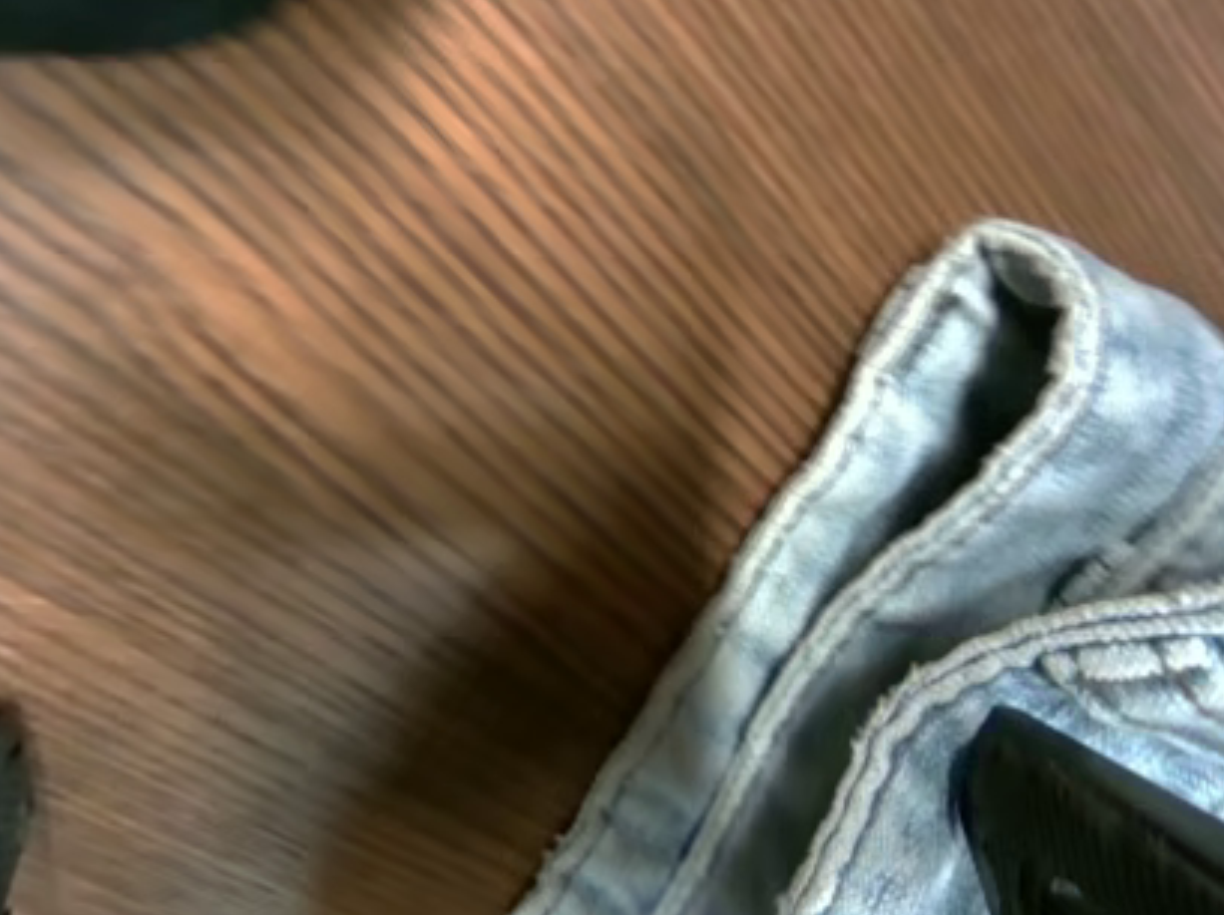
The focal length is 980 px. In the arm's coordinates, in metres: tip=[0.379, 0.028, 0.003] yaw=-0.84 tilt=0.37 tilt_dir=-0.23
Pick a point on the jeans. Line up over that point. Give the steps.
Jeans: pixel (1108, 533)
Where the gripper would land: (447, 669)
Offset right in the image: about 0.079 m
Offset up in the image: about 0.014 m
Image right, in the arm's axes = (cos(yaw), sin(yaw)) = (cos(-0.84), sin(-0.84)) = (0.667, -0.745)
Image up, in the arm's axes = (-sin(yaw), cos(yaw)) = (0.745, 0.667)
Move = offset right * image right + offset up * image up = 0.079 * (0.667, -0.745) + 0.014 * (0.745, 0.667) = (0.063, -0.050) m
New position = tip + move = (0.379, 0.028) + (0.063, -0.050) = (0.442, -0.022) m
Length of the move = sqrt(0.063^2 + (-0.050)^2) = 0.080 m
Lined up before moving (within 0.02 m)? 0.080 >= 0.02, so no
